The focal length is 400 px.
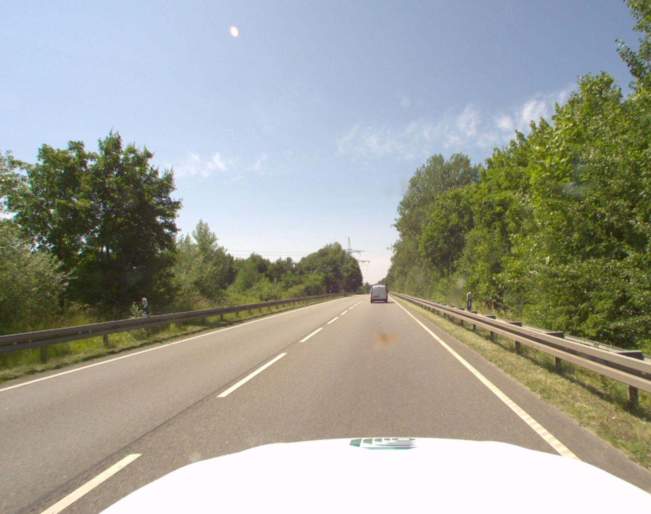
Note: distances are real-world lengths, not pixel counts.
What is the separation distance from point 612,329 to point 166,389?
28.9ft

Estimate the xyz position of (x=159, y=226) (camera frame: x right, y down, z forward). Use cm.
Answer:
(-794, -139, 2123)

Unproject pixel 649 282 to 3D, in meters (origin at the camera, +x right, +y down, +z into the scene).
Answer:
(5.46, 0.41, 6.13)

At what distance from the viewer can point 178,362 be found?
908cm

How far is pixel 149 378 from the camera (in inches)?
294

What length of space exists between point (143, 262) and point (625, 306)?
1896 cm

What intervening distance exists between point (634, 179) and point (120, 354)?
11981 millimetres

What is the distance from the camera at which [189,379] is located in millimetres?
7360

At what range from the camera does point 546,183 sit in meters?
9.38

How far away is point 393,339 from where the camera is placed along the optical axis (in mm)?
11697

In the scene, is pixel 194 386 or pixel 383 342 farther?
pixel 383 342

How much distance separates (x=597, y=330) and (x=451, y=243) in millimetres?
29227

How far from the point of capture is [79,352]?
10.7 meters

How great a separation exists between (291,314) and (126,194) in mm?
10735

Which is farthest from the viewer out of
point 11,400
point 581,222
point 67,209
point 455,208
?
point 455,208

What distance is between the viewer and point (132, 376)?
7689 millimetres

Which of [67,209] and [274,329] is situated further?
[67,209]

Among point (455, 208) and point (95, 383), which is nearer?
point (95, 383)

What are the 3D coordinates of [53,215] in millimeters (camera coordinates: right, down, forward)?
(-10145, -1493, 17040)

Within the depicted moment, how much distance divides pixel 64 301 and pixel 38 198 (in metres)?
5.81

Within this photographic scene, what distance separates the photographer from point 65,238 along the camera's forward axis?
60.0 feet

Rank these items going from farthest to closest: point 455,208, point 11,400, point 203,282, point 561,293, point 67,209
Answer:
point 455,208
point 203,282
point 67,209
point 561,293
point 11,400

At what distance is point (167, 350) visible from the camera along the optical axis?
11.0 meters
